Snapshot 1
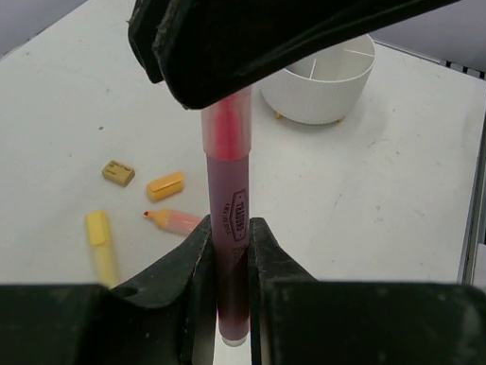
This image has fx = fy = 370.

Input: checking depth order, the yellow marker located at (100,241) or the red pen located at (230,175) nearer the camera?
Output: red pen
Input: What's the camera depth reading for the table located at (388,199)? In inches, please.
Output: 18
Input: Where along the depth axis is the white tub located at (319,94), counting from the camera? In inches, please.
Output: 18
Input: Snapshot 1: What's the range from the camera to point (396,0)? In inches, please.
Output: 3
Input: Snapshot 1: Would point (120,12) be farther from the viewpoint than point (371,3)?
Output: Yes.
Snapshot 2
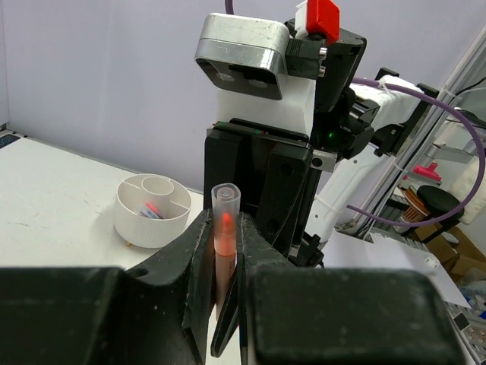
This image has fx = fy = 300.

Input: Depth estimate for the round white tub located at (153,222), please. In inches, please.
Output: 21
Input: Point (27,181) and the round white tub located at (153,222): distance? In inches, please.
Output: 13
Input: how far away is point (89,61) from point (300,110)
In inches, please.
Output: 29
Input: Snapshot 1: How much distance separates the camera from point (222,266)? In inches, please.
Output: 4
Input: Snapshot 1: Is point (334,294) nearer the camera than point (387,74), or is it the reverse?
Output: point (334,294)
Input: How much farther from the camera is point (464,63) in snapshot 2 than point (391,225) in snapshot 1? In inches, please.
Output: 9
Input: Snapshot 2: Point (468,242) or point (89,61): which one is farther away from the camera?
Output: point (468,242)
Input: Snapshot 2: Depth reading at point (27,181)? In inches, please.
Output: 25
